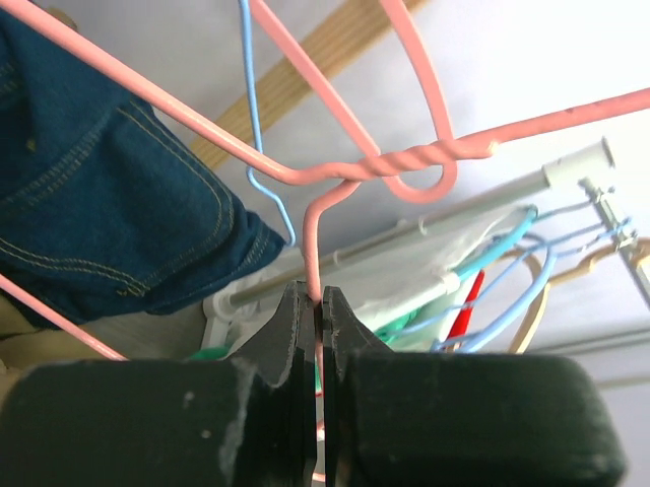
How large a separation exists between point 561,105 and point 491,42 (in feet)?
0.42

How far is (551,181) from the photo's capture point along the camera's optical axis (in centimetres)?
36.1

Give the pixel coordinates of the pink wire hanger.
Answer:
[406,162]

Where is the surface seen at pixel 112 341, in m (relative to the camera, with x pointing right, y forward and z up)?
(-0.277, 0.512, -0.124)

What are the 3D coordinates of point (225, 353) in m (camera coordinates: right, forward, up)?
(-0.144, 0.574, -0.156)

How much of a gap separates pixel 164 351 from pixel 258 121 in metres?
0.34

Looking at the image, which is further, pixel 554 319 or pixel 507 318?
pixel 554 319

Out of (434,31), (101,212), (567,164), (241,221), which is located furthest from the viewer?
(434,31)

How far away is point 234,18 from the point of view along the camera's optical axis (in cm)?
48.2

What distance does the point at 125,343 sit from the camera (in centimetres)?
52.5

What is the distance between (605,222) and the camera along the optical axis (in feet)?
1.28

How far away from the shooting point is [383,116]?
0.55m

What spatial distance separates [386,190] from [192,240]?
441 mm

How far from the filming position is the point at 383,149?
0.59m

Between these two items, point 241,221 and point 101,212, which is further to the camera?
point 241,221

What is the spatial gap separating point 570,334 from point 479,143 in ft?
3.11

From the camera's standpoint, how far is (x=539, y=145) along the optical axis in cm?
54.3

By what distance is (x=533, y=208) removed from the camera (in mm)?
441
